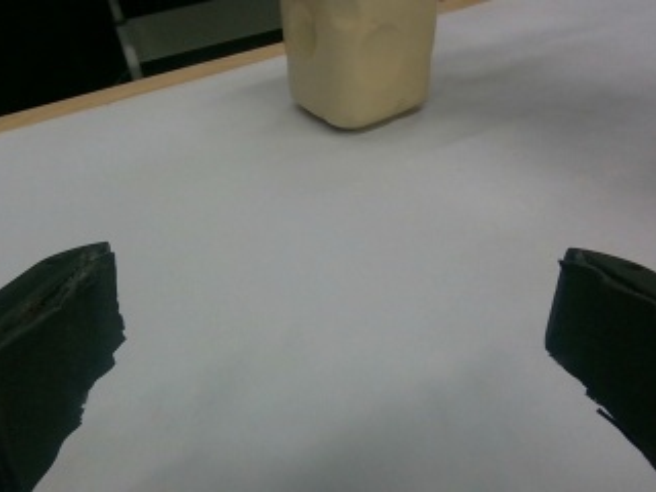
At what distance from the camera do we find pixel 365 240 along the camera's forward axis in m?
0.225

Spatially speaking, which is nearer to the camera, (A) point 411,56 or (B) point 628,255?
(B) point 628,255

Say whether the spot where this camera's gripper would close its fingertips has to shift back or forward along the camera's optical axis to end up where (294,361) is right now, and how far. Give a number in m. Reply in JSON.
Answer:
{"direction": "forward", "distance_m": 0.061}

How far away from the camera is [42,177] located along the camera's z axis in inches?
11.16

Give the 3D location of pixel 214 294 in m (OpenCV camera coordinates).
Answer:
(-0.053, 0.022, 0.201)

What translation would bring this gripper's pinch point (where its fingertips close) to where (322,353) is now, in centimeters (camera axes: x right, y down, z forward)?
(-0.3, 3.6, 6.3)

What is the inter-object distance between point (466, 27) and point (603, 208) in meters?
0.300

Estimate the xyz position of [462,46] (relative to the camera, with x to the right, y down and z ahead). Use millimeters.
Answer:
(124, -186, 423)

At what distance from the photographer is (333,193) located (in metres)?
0.256

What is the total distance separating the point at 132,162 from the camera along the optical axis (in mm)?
293

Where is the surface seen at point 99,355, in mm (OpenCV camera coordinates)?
(-43, 20, 79)

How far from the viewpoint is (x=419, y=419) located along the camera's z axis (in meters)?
0.156

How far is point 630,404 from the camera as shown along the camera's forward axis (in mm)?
79

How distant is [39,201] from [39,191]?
0.040 ft

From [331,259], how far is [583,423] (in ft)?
0.381

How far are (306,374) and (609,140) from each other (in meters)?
0.246

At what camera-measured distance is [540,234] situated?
0.740 ft

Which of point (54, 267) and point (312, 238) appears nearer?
point (54, 267)

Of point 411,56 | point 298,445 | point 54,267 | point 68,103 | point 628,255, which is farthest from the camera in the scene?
point 68,103

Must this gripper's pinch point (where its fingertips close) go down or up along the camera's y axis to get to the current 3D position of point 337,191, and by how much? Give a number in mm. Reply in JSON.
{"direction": "up", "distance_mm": 38}

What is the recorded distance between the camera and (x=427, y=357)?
174mm

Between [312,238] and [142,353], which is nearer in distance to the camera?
[142,353]

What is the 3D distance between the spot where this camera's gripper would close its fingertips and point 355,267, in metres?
0.099

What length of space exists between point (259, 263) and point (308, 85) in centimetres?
15.1

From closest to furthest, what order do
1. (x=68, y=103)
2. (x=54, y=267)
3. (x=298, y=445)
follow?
(x=54, y=267), (x=298, y=445), (x=68, y=103)

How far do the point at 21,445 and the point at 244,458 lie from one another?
98 millimetres

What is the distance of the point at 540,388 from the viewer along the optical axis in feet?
0.540
